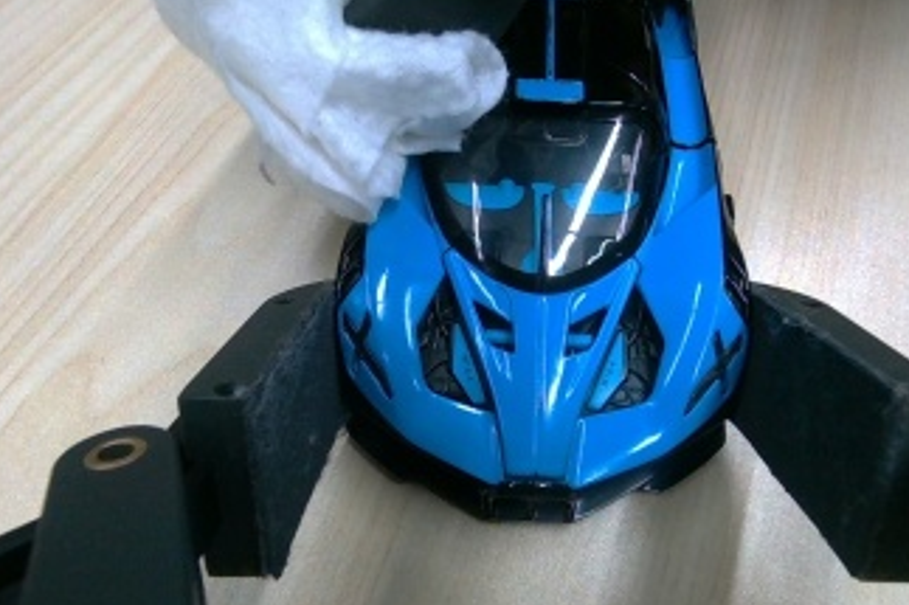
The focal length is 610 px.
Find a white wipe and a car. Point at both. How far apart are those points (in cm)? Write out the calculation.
White wipe: pixel (358, 97), depth ≈ 9.0 cm
Car: pixel (544, 279), depth ≈ 8.7 cm
Offset across the image ≈ 3.8 cm
Depth offset = 9.0 − 8.7 = 0.3 cm
Distance = √(offset across the image² + depth offset²) = √(3.8² + 0.3²) = 3.8 cm
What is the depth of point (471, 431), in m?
0.090
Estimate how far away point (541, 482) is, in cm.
9.3
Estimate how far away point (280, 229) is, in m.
0.132
